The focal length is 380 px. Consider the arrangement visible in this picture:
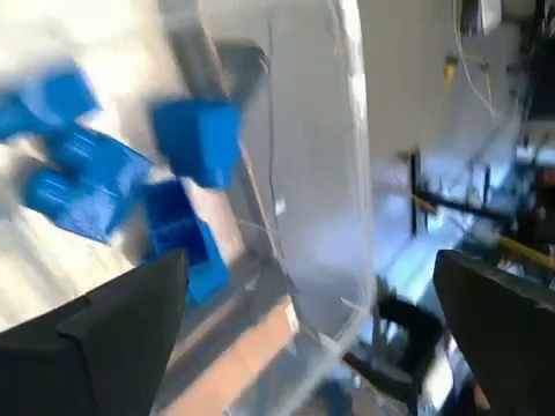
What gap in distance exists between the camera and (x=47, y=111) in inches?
8.32

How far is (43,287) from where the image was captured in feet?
0.86

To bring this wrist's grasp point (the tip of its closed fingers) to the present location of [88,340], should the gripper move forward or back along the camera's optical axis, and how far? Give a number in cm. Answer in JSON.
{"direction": "back", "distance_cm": 5.0}

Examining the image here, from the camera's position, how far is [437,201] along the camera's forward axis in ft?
8.84

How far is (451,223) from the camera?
318.6 cm

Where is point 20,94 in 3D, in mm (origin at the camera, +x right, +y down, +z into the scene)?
(-142, -63, 205)

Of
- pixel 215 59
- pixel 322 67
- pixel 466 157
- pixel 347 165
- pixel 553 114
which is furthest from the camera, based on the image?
pixel 553 114

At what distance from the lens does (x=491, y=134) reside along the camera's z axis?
11.549 feet

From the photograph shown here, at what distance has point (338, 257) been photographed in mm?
266

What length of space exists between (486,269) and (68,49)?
263 mm

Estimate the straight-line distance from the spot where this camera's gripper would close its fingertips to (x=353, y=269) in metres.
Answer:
0.17

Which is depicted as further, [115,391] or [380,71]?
[380,71]

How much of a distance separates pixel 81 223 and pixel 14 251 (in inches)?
1.93

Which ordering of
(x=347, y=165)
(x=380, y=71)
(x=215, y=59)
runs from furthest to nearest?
(x=380, y=71)
(x=215, y=59)
(x=347, y=165)

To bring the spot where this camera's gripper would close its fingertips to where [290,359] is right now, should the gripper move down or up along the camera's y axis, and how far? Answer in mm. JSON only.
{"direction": "down", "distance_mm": 87}

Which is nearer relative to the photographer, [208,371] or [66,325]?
[66,325]

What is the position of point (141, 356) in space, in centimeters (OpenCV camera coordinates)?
(-2.8, 3.1, 7.7)

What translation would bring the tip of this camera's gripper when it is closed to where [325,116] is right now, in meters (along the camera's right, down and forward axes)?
(0.017, -0.071, 0.104)

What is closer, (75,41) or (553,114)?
(75,41)

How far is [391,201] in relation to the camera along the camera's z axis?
2459 millimetres

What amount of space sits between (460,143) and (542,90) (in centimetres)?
136.4

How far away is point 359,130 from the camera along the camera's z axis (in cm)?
22.7

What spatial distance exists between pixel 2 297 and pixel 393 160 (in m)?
2.32

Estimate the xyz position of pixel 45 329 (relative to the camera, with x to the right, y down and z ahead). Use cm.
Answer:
(-3.9, 2.0, 6.2)

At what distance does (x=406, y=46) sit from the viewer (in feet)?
6.96

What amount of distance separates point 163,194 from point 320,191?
131 millimetres

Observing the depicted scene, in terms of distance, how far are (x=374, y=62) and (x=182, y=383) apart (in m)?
1.92
